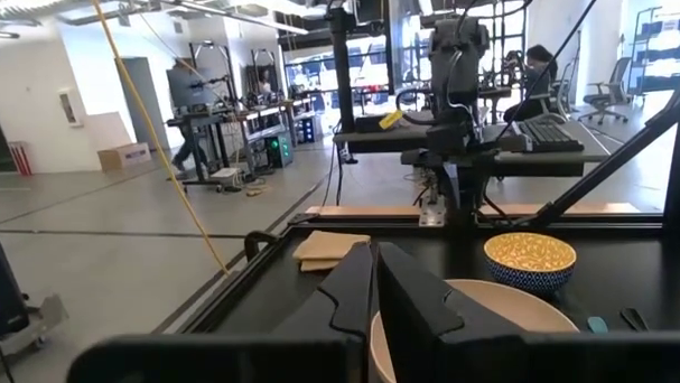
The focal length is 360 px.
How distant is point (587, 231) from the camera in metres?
0.650

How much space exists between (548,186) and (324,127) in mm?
5015

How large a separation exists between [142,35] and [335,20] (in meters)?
5.242

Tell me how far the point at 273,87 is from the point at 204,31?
130.4 centimetres

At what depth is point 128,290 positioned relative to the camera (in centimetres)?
237.6

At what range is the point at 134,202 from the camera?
4399mm

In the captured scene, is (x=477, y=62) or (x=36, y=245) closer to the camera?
(x=477, y=62)

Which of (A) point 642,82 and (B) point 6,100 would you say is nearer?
(A) point 642,82

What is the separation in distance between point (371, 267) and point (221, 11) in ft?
19.356

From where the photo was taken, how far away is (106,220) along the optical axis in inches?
152.04

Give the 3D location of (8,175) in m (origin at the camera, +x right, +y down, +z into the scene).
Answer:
(-5.341, -0.260, 5.817)

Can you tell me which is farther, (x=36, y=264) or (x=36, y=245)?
(x=36, y=245)

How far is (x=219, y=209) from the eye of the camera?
3774 mm

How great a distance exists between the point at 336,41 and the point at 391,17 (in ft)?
0.644

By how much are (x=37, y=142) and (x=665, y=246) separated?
732.6 centimetres

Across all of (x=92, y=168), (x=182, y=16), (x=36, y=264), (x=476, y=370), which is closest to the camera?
(x=476, y=370)

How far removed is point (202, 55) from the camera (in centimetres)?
501.6

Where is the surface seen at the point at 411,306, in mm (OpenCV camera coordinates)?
(14, 23, 71)

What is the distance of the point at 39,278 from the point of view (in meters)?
2.700

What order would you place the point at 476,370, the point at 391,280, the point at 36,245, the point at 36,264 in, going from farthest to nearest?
the point at 36,245 → the point at 36,264 → the point at 391,280 → the point at 476,370

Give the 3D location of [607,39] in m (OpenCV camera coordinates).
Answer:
(3.350, -1.898, 4.501)

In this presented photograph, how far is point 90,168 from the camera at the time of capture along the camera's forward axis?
230.16 inches

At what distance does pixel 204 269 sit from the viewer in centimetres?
255.3
